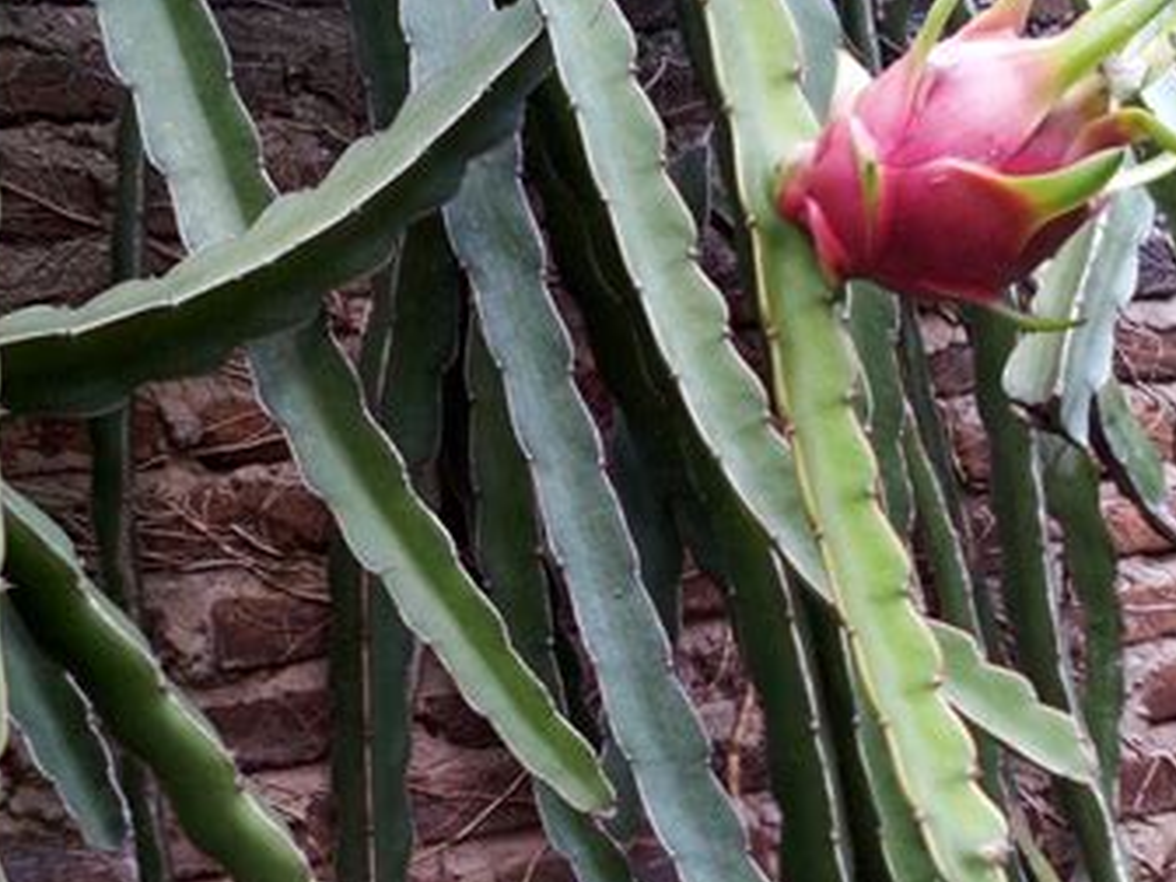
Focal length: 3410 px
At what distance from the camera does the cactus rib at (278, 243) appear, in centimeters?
The depth of the cactus rib at (278, 243) is 102.8 cm.
